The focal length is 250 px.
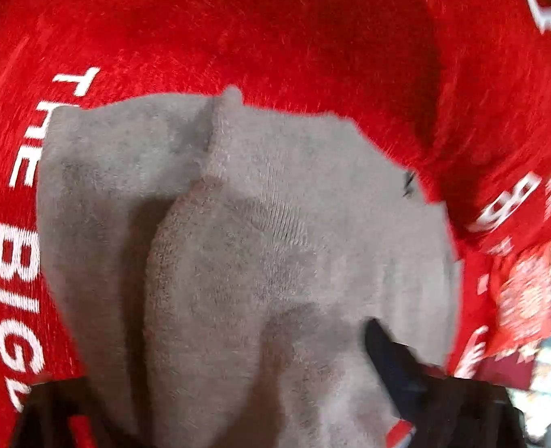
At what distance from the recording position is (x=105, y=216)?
0.312 ft

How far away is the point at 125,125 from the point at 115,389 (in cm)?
13.6

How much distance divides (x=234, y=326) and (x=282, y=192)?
0.083 meters

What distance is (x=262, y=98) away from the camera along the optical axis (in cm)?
15.2

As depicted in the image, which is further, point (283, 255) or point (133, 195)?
point (283, 255)

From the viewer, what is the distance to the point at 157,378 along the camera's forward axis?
0.090 metres

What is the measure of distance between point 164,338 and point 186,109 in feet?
0.382

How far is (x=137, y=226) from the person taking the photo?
0.104 meters

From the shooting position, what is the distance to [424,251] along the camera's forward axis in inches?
10.10

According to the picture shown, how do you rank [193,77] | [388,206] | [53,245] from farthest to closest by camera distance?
[388,206], [193,77], [53,245]

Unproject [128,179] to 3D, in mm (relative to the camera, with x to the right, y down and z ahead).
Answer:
(-68, -22, 101)

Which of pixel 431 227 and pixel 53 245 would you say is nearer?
pixel 53 245

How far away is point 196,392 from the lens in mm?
95

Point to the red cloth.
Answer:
(306, 41)

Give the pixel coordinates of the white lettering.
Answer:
(19,256)

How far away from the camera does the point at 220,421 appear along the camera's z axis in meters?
0.095

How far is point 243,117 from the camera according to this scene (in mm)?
139

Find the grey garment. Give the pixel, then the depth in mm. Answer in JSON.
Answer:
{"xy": [249, 264], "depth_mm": 132}

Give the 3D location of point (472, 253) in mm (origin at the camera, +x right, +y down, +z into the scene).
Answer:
(464, 55, 448)

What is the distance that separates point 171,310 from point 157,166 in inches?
2.69
